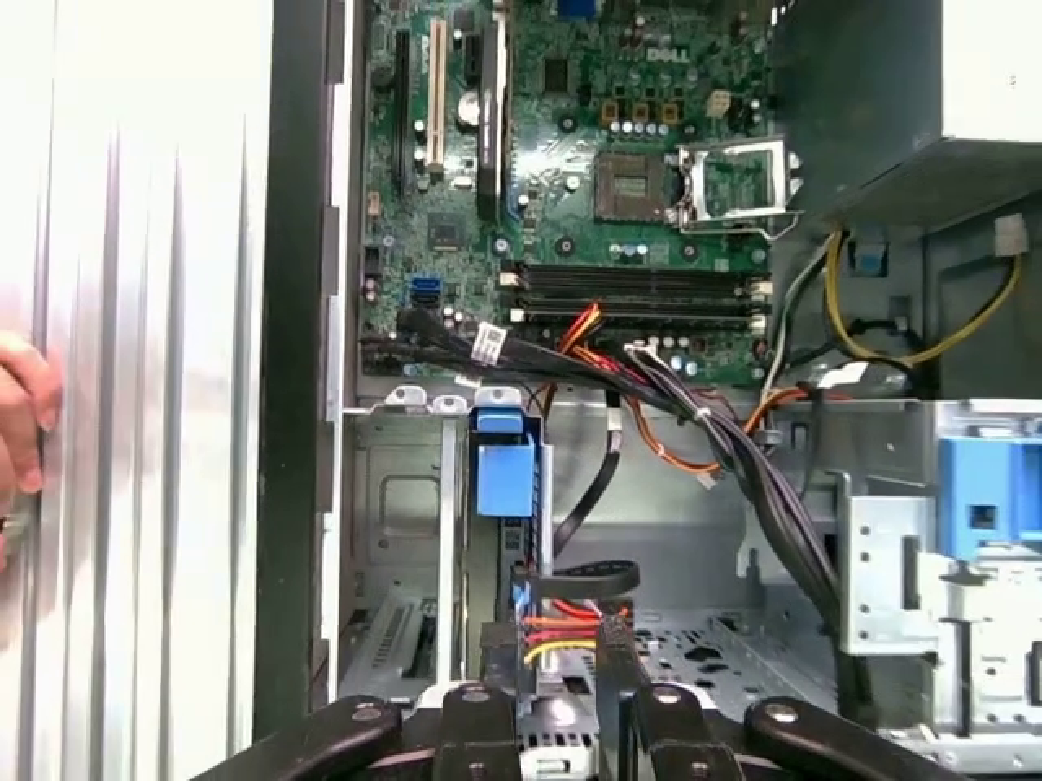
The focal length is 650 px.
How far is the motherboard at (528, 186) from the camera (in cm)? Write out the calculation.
Actual size ≈ 24.3 cm
Edges: (365, 181), (782, 194)
Size in the image = √((782 − 365)² + (194 − 181)²) = 417 px
Distance from the camera = focal length × actual size ÷ size in the image = 650 × 24.3 ÷ 417 = 37.9 cm
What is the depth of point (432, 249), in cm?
38.0
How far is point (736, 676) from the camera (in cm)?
32.3
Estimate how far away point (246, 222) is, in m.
0.390
